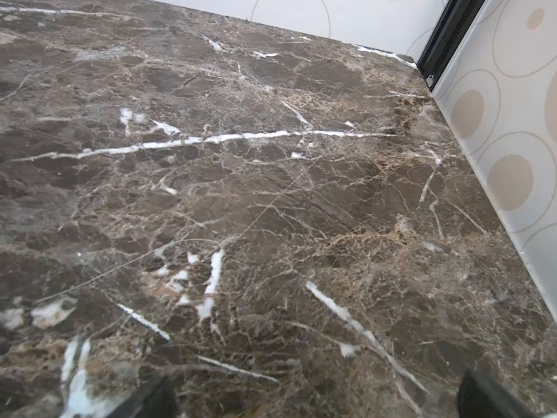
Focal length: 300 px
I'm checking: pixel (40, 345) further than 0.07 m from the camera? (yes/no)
yes
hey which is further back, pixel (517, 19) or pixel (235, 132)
pixel (517, 19)
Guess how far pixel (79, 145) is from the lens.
0.215 m
